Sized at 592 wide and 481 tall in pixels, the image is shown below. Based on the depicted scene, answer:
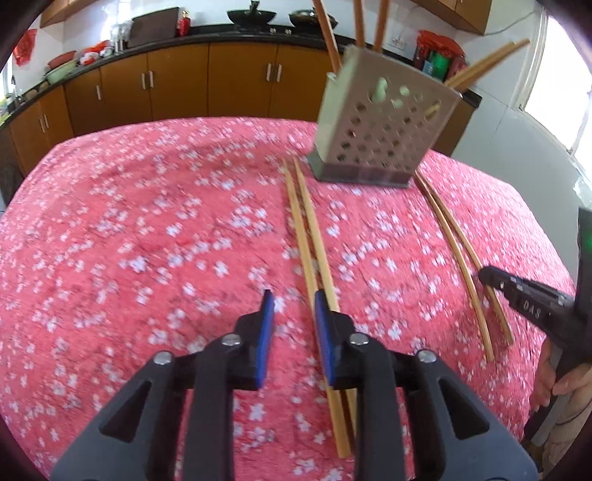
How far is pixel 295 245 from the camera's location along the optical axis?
172 mm

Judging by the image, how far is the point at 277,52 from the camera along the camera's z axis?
0.910 m

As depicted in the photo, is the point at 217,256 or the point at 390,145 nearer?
the point at 217,256

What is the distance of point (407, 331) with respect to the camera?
0.457ft

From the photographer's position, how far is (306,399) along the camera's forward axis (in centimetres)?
10.6

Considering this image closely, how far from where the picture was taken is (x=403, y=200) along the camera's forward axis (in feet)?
0.776

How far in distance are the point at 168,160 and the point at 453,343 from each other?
1.075ft

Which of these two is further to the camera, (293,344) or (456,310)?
(456,310)

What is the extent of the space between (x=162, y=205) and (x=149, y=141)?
0.471 ft

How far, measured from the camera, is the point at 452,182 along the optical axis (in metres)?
0.310

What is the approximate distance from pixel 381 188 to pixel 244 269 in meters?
0.181

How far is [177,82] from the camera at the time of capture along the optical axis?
0.935m

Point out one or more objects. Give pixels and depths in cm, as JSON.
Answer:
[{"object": "grey perforated utensil holder", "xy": [381, 137], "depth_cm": 19.5}, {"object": "red flowered tablecloth", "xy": [148, 222], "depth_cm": 16.0}]

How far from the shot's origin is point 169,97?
1.000 metres

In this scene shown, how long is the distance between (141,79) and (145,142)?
1239mm

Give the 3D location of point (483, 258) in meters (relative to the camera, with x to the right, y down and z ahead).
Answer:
(0.230, 0.020, 0.207)

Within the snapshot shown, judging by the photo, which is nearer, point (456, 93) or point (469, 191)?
point (456, 93)

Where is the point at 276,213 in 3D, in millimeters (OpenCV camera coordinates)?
(-15, -24, 189)
